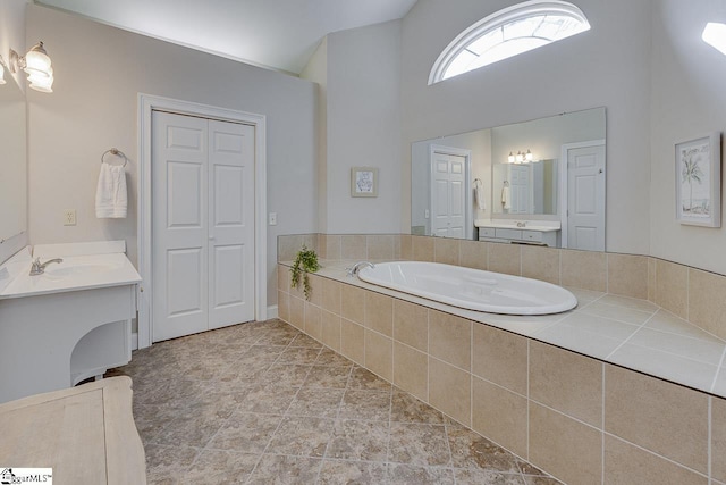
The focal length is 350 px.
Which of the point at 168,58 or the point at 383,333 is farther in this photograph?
the point at 168,58

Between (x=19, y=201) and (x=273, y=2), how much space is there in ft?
8.26

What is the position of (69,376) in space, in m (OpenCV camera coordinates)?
(-1.38, 0.63, 1.63)

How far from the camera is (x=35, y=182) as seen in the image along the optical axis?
7.66ft

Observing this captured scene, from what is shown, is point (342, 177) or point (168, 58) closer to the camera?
point (168, 58)

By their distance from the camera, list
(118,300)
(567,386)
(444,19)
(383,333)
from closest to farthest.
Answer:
(567,386), (118,300), (383,333), (444,19)

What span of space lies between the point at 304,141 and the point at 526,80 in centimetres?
214

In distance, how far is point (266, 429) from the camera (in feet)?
5.83

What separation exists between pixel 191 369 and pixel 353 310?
121cm

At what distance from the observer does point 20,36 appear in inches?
86.9

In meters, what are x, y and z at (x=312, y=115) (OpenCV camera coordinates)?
(-0.54, -1.36, 3.71)

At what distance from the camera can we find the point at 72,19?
8.01 ft

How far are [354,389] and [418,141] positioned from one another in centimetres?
249

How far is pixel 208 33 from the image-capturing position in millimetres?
3250

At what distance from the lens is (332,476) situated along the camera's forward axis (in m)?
1.47

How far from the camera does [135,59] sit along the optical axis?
106 inches

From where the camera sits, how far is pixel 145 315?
280cm

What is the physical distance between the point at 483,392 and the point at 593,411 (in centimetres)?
49

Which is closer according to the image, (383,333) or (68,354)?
(68,354)

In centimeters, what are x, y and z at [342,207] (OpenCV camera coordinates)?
(-22, -38, 370)

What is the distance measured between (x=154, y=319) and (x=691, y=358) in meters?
3.38

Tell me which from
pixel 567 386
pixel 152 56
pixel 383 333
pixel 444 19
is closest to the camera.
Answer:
pixel 567 386

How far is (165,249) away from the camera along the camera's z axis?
2906mm
